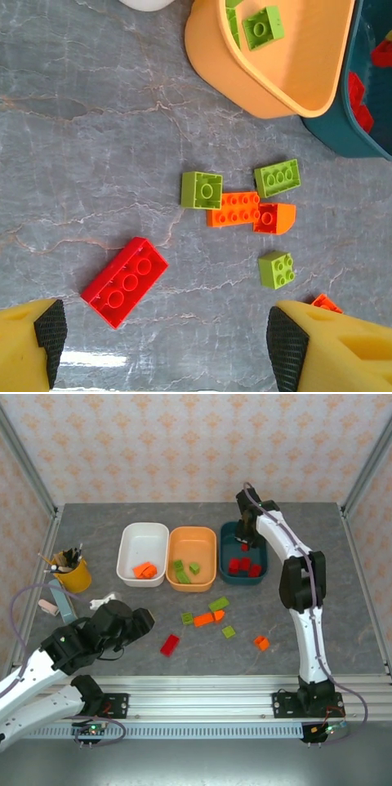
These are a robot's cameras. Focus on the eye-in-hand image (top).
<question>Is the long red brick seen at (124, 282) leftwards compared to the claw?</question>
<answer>yes</answer>
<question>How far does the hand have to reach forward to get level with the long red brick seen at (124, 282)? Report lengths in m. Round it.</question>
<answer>Still 0.12 m.</answer>
